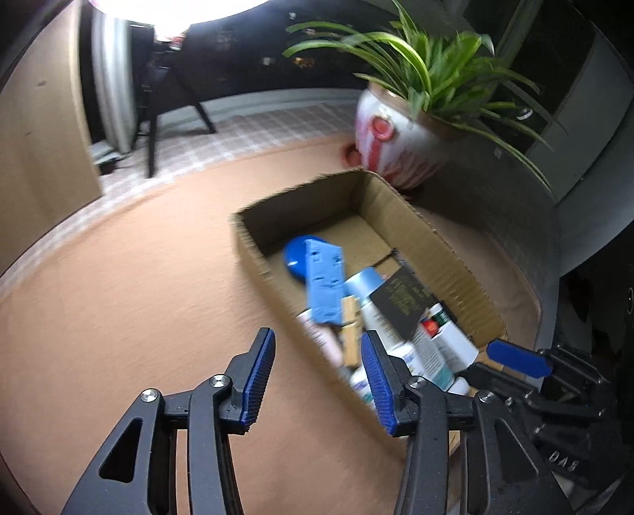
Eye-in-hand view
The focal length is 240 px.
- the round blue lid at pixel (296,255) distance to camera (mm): 231
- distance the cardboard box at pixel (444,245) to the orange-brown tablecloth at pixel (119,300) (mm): 340
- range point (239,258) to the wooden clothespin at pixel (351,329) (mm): 127
